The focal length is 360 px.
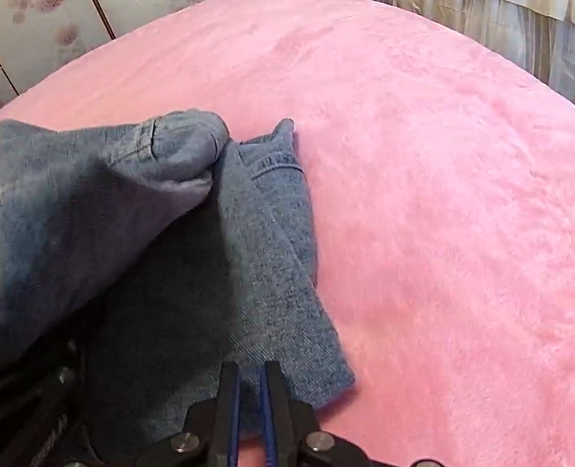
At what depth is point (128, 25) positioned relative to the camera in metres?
1.613

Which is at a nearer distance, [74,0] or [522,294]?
[522,294]

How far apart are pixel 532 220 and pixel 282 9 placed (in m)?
0.673

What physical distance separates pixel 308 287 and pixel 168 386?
73mm

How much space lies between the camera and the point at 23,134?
23.8 centimetres

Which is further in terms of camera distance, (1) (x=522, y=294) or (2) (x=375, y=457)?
(1) (x=522, y=294)

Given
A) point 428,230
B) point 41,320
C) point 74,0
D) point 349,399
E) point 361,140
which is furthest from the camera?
point 74,0

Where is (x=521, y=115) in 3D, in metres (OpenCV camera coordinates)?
(0.198, -0.104, 0.242)

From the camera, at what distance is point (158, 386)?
0.435 ft

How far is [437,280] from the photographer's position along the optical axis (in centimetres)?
15.8

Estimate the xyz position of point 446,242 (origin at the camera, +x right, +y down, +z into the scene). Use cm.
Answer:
(8.2, 0.3, 17.1)

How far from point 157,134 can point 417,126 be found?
0.611 ft

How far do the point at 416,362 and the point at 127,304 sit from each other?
134 mm

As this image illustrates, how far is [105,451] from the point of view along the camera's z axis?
4.67 inches

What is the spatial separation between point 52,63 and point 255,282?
2.216m

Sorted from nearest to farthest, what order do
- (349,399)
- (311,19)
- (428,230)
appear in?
(349,399) < (428,230) < (311,19)

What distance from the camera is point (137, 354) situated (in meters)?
0.142

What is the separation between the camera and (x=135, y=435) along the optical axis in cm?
12.2

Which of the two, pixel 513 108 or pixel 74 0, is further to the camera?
pixel 74 0

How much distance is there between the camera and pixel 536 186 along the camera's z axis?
0.187 metres

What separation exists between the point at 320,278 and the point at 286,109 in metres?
0.182

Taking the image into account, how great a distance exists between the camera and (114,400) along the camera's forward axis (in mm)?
131

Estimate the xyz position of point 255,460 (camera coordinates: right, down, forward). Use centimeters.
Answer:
(-1.0, 8.5, 11.4)
